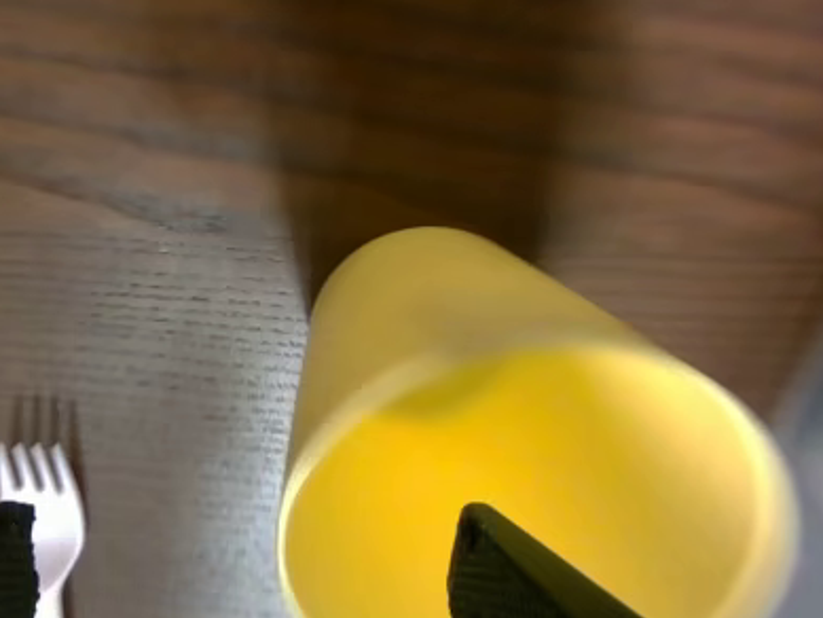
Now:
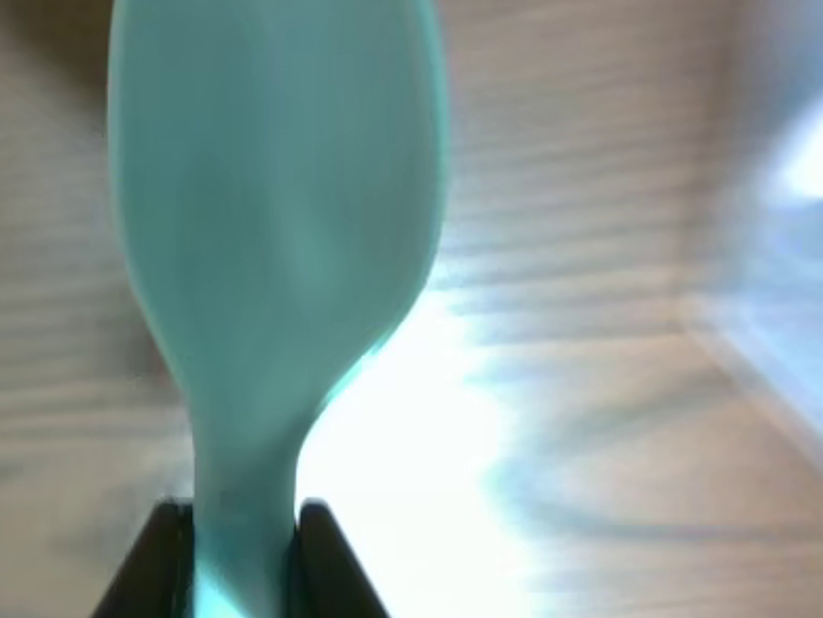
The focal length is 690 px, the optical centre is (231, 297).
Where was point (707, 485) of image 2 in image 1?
out of view
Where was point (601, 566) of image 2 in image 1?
out of view
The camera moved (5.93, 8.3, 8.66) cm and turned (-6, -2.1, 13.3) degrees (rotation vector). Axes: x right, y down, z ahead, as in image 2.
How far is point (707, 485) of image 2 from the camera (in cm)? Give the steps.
In image 1: out of view, so can't triangulate
Depth by eye: about 18.6 cm
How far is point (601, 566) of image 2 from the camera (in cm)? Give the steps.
In image 1: out of view, so can't triangulate
Depth by eye: about 20.1 cm
